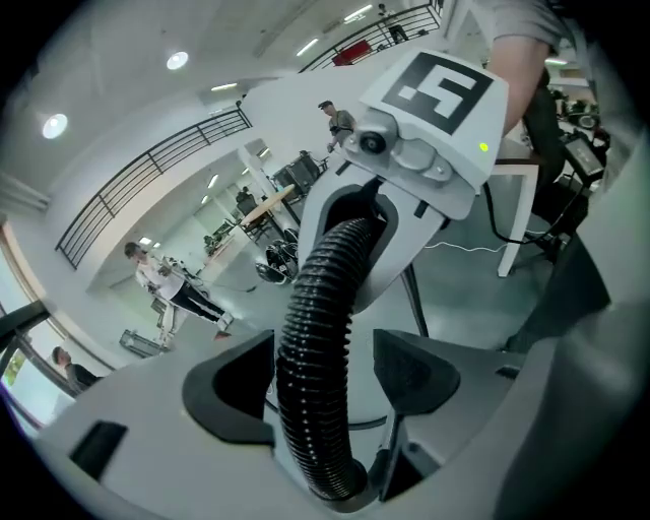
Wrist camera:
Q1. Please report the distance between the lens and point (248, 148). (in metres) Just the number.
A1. 4.03

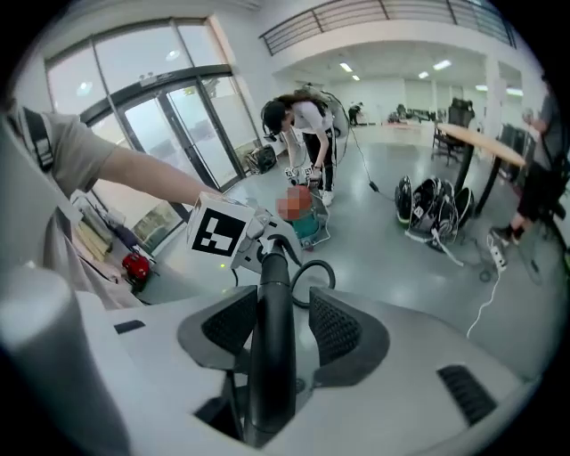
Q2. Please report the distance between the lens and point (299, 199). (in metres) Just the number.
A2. 0.96

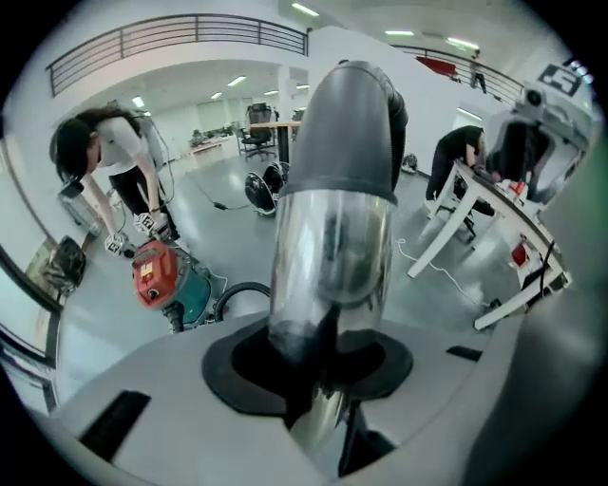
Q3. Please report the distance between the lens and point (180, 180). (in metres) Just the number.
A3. 2.24

